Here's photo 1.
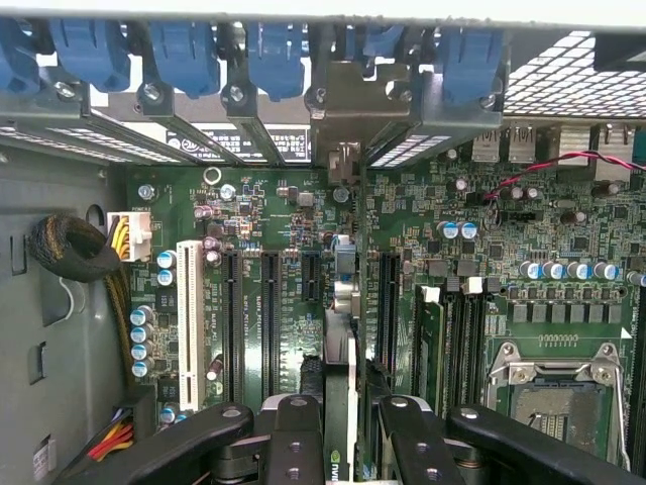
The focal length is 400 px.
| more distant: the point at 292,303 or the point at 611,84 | the point at 292,303 |
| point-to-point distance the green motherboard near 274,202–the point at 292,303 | 5 cm |
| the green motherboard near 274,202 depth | 21 cm |
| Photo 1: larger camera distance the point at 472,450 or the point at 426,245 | the point at 426,245 |
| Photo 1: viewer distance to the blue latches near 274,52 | 8 cm |
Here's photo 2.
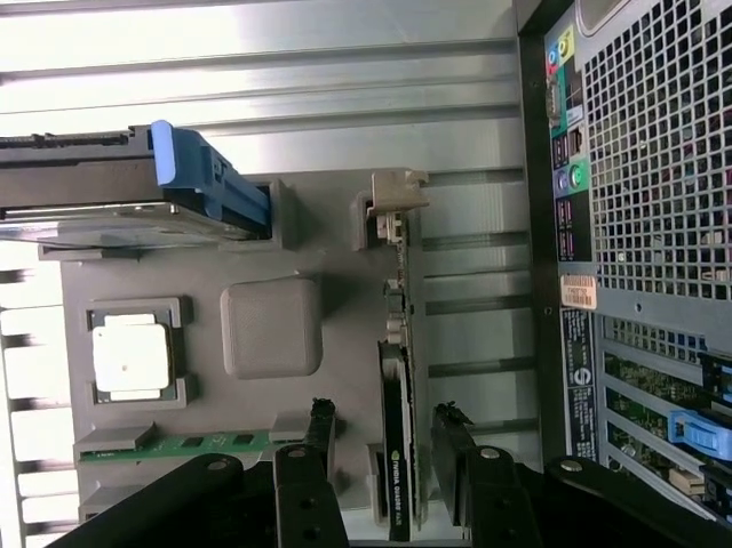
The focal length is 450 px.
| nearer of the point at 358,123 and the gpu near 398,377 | the gpu near 398,377 |
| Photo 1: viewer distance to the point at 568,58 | 10 cm |
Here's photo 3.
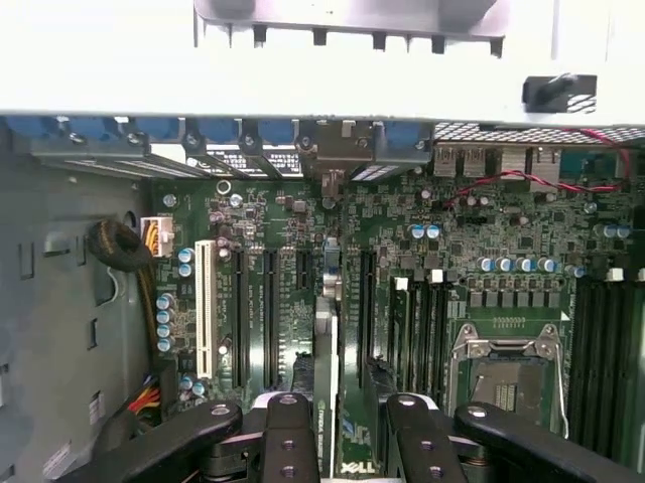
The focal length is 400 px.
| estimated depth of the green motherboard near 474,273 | 26 cm |
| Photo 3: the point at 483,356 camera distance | 26 cm |
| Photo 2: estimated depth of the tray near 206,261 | 27 cm |
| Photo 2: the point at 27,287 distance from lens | 28 cm |
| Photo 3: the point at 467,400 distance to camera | 26 cm |
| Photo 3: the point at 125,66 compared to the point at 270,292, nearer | the point at 125,66 |
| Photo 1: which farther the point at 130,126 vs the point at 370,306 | the point at 370,306 |
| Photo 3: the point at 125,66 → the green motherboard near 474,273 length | 23 cm |
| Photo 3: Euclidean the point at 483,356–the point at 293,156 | 19 cm |
